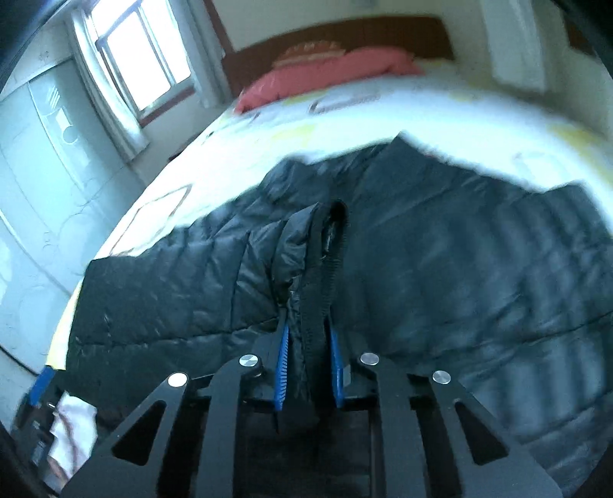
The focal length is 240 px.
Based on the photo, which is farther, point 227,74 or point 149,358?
point 227,74

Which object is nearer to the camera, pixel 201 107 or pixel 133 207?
pixel 133 207

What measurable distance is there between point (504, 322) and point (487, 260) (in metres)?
0.05

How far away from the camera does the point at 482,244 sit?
0.16 meters

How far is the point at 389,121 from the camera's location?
1.269 feet

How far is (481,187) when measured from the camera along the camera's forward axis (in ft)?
0.65

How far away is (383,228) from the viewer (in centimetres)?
20.2

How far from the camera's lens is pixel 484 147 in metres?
0.26

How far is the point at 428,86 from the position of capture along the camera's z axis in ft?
1.78

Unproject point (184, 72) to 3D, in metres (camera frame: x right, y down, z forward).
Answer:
(-0.959, -1.435, 1.218)

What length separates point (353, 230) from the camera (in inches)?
8.34

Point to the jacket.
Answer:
(307, 249)

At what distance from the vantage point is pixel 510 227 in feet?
0.53

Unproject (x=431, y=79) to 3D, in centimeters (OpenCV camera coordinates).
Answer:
(46.3, -67.6, 61.6)

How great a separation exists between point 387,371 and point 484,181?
24.5 cm

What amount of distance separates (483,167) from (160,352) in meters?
0.42

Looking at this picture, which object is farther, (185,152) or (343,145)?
(185,152)

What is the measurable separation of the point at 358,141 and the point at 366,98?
0.33 metres
